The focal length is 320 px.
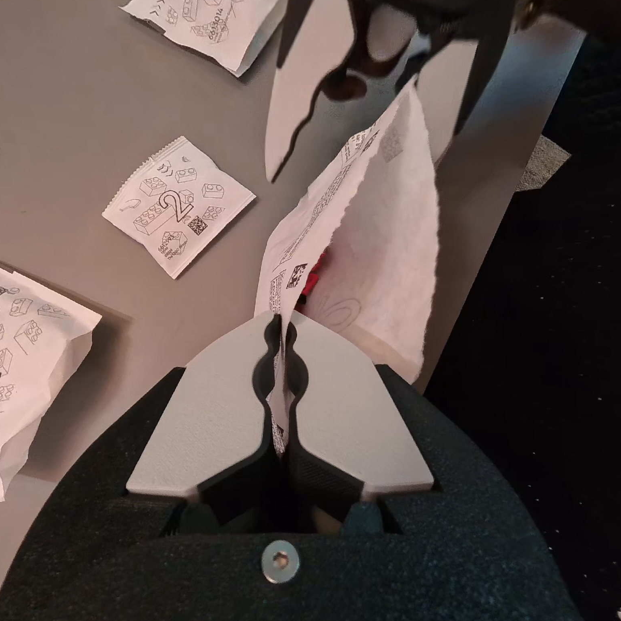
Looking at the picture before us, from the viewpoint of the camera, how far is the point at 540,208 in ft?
1.003

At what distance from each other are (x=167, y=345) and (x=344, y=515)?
203mm

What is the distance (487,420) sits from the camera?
0.789 ft

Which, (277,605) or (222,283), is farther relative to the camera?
(222,283)

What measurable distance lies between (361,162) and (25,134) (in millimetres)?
273

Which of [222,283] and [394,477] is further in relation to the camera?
[222,283]

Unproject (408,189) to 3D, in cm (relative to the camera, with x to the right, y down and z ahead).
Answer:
(4.0, -5.0, 14.6)

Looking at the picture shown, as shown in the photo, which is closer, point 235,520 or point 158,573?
point 158,573

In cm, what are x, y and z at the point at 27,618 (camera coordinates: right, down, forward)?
(-4.1, 4.5, 4.0)

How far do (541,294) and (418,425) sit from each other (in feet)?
0.794

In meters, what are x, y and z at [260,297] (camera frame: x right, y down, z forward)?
(-0.032, -0.007, 0.195)

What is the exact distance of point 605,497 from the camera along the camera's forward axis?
7.22 inches

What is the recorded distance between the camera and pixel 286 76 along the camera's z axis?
0.184m

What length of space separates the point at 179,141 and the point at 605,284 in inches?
12.91

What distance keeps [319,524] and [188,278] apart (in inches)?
8.18

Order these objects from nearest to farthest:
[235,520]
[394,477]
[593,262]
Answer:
[394,477], [235,520], [593,262]

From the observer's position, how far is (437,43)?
188 mm

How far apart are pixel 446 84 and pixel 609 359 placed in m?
0.189

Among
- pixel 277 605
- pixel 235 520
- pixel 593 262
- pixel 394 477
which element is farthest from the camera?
pixel 593 262

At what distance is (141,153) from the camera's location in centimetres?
25.8

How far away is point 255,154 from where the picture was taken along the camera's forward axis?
273mm

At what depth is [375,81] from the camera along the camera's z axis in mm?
303

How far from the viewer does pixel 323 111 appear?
29.0 cm
